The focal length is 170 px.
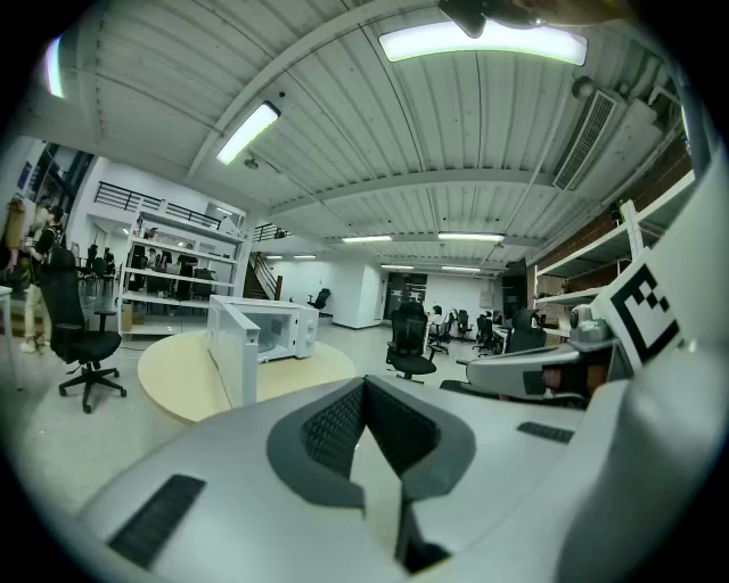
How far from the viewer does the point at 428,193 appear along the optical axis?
2435mm

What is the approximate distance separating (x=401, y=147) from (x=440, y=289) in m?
4.20

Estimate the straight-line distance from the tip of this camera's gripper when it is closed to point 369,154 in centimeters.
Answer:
255.1

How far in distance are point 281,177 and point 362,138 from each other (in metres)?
1.26

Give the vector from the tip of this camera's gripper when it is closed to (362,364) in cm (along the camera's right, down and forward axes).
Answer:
(-3.0, 123.4, 280.9)

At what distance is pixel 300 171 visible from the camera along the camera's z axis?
2.27m

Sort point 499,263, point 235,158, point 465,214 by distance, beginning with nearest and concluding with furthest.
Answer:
1. point 235,158
2. point 465,214
3. point 499,263

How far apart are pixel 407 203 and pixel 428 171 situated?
869 mm

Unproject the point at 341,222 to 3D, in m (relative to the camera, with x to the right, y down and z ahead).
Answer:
(-0.553, -1.707, 3.950)

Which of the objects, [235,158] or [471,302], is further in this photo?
[471,302]

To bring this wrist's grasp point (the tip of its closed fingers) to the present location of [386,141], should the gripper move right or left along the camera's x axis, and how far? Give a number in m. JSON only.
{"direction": "right", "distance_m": 0.260}

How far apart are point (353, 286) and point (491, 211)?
4.19 m

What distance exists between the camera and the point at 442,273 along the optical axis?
5.03m

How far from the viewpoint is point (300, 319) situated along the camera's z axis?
82.4 centimetres

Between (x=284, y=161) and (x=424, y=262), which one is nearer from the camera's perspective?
(x=284, y=161)

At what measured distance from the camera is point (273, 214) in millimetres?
3389

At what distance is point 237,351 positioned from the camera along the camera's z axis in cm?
31.7

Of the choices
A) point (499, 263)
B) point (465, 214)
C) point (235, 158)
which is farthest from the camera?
point (499, 263)

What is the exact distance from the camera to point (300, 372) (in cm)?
66.3

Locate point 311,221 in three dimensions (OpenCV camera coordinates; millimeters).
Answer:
(-1308, -1788, 3991)

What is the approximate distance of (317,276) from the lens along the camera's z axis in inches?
230.22

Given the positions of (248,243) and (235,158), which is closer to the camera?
(235,158)

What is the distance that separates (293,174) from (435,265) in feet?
14.49

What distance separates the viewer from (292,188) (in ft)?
8.97

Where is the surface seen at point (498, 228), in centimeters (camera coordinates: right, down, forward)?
(286.4, -138.4, 297.6)

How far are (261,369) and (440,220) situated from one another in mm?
3805

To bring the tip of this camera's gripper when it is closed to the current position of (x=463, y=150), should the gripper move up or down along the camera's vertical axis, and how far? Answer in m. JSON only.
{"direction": "up", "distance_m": 1.733}
